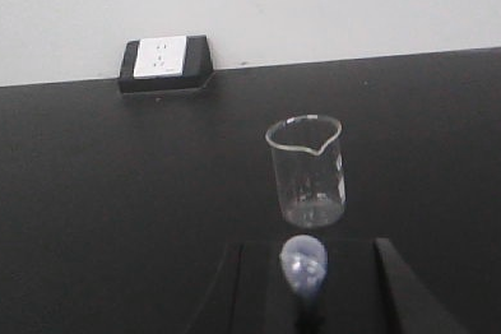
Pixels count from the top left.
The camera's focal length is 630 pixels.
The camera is 0.36 meters above the table.
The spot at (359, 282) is 0.29 meters above the table.
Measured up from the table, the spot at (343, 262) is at 0.29 meters.
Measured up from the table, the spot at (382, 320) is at 0.29 meters.
